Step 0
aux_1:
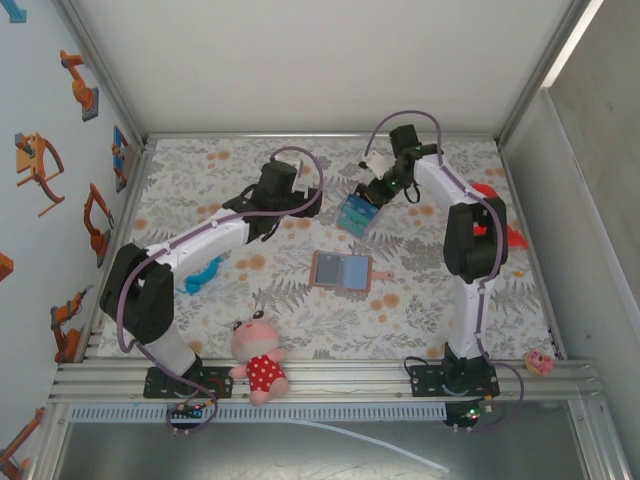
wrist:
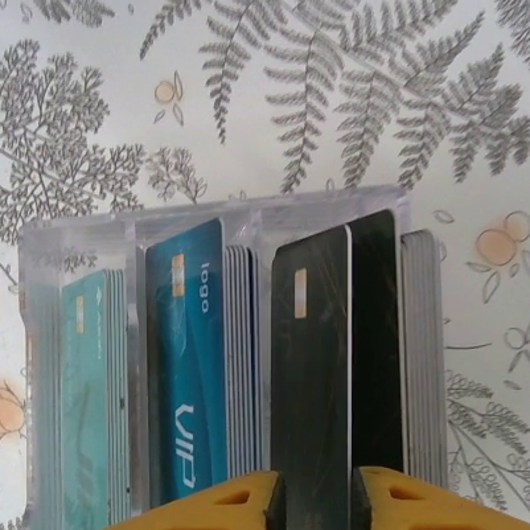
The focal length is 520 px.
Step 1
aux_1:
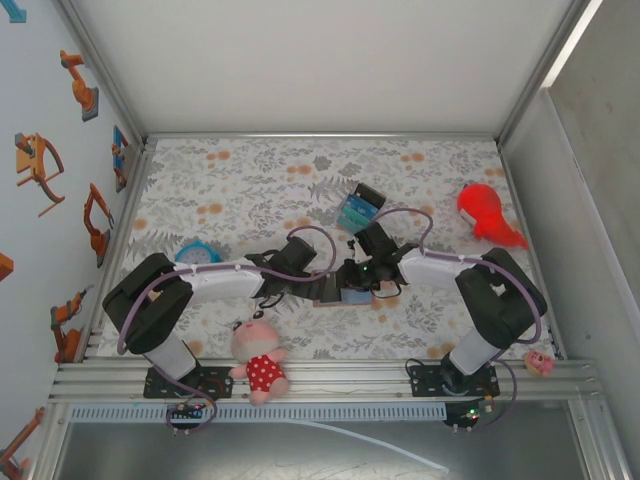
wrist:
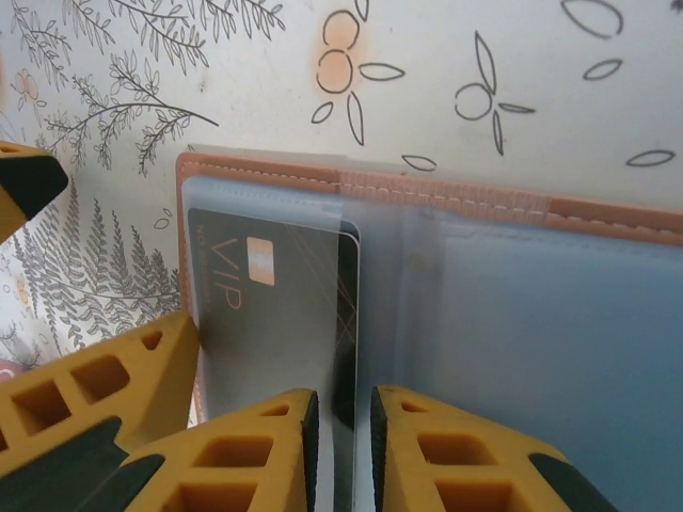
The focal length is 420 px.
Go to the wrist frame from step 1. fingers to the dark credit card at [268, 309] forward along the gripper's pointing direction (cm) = 2.5
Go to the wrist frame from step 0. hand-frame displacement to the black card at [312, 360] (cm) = left by 0.1, up by 1.7, forward by 1.8
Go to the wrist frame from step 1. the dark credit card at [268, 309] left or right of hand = left
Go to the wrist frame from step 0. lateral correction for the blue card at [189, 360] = left
